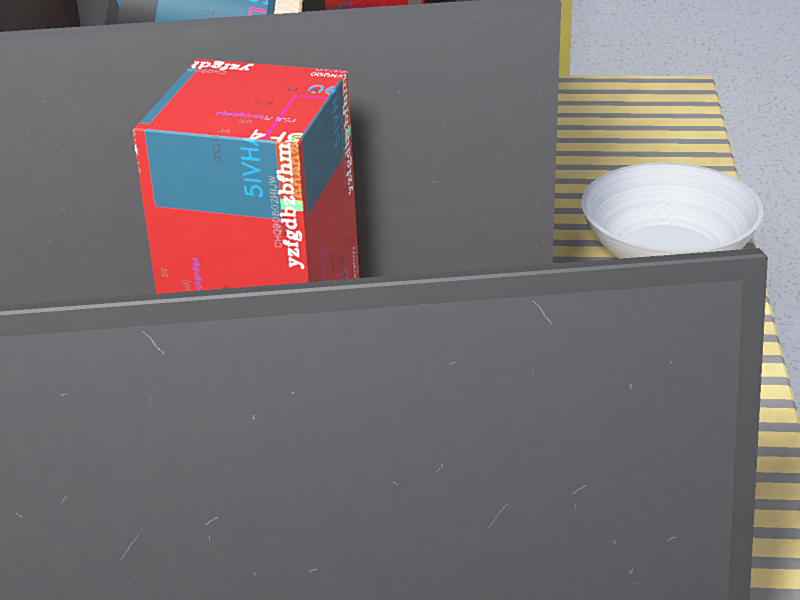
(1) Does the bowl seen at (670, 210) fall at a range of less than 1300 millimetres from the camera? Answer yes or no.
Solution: Yes.
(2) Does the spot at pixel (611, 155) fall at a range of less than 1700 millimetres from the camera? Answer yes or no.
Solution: Yes.
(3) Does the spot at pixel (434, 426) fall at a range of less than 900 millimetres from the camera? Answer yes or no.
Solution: Yes.
